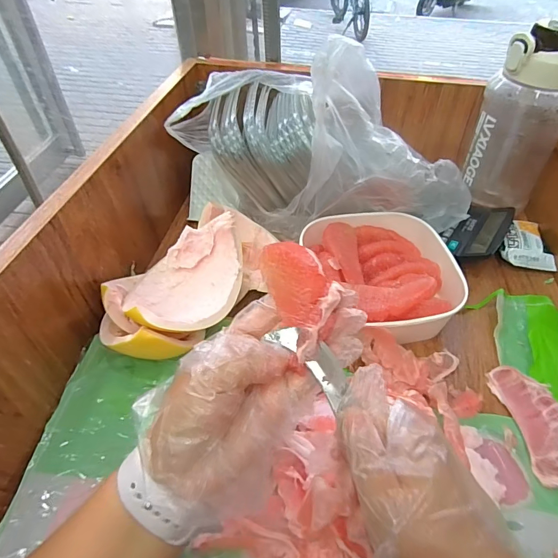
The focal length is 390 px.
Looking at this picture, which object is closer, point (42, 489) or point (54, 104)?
point (42, 489)

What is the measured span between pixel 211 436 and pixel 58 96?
251.9 cm

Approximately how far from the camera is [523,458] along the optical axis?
1.070ft

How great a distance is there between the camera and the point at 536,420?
33.4 centimetres

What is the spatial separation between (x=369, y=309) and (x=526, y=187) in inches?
13.76

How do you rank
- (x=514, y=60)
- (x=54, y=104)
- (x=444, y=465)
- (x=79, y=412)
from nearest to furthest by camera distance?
(x=444, y=465) < (x=79, y=412) < (x=514, y=60) < (x=54, y=104)

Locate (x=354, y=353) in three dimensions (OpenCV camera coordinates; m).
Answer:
(0.052, 0.049, 0.261)

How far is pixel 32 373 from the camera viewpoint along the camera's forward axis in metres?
0.320

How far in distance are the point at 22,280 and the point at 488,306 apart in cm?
45.6

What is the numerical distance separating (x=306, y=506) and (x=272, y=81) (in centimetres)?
46.0

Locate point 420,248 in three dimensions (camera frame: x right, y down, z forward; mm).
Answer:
(177, -38, 473)

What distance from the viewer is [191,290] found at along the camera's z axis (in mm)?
410

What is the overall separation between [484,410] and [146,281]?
0.349 metres

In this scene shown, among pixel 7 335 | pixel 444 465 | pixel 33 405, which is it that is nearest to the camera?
pixel 444 465

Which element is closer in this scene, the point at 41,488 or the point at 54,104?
the point at 41,488

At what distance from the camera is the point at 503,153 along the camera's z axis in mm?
493

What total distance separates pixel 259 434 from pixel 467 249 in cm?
35.9

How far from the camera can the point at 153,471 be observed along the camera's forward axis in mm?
216

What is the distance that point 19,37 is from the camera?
1.873 meters

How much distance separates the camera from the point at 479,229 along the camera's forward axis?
49.1 centimetres

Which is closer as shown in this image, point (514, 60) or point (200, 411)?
point (200, 411)

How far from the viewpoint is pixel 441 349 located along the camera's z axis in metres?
0.406

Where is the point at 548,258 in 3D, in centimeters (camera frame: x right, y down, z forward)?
(34.4, -2.7, 47.2)
